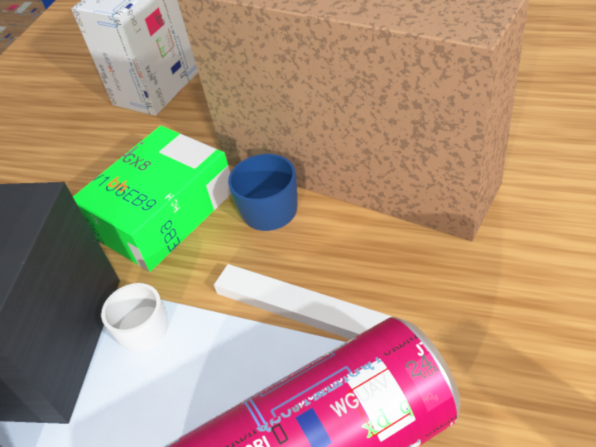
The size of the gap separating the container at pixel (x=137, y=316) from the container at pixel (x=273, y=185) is 7 cm.
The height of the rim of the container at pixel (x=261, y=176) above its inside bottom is 3 cm.
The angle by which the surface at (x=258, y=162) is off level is 88°.
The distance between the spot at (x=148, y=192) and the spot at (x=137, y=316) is 7 cm.
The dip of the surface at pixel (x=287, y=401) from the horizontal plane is 13°.
